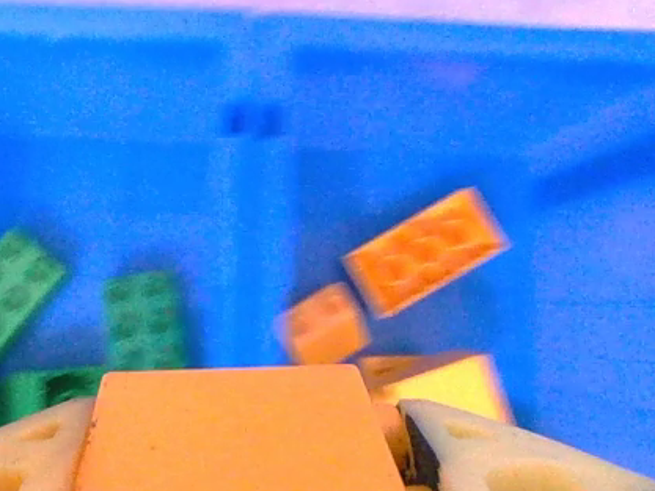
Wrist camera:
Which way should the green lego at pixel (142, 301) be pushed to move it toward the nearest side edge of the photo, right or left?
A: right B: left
B
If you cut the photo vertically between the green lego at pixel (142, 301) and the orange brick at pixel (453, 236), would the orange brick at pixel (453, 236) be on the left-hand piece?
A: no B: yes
A
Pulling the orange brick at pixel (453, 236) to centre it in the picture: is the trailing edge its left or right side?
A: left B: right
B
